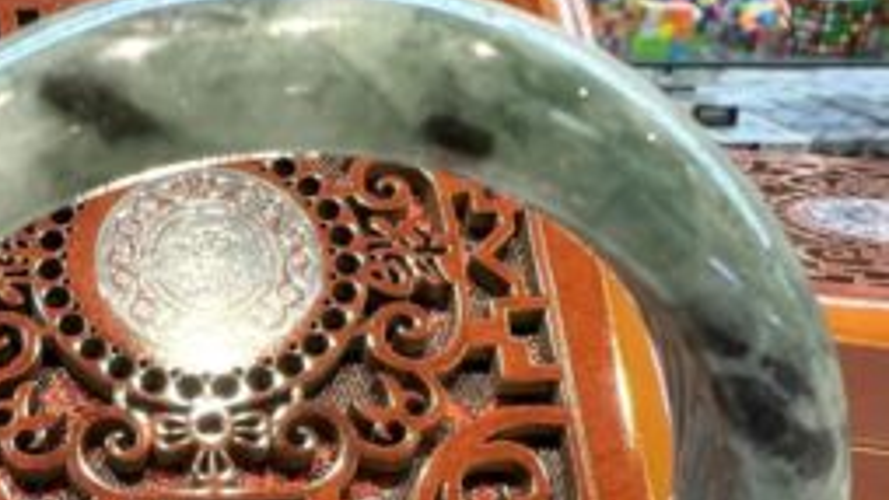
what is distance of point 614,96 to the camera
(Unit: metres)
Roughly 0.142 metres
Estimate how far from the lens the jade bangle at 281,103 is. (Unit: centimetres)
Roughly 14.1 centimetres
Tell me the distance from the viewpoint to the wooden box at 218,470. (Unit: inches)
Roughly 7.9 inches
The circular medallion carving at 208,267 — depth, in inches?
Roughly 8.2 inches
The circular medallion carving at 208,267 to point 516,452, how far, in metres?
Roughly 0.033 metres
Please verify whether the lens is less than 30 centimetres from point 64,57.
Yes
